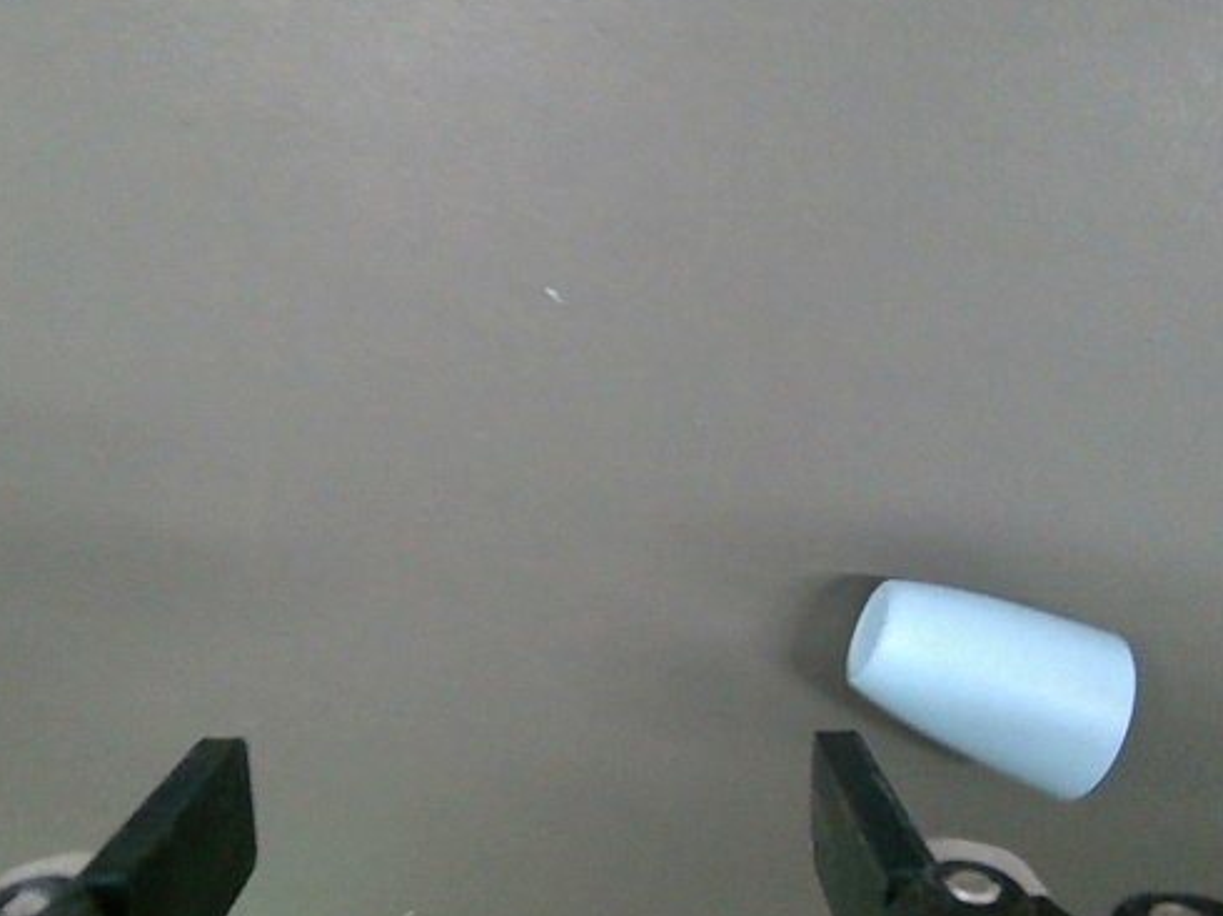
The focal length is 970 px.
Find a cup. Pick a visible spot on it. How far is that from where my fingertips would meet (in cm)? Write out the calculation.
Where the fingertips would meet: at (536, 798), depth: about 16.4 cm
Cup: at (994, 687), depth: about 40.6 cm
Ahead = object depth - fingertip depth = 40.6 - 16.4 = 24.2 cm
Right of the fingertips: about 17.8 cm
Down from the fingertips: about 4.5 cm
Total distance = sqrt(ahead^2 + right^2 + down^2) = sqrt(24.2^2 + 17.8^2 + 4.5^2) = 30.4 cm
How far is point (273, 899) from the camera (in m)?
0.54
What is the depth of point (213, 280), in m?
0.47
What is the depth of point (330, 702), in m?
0.51
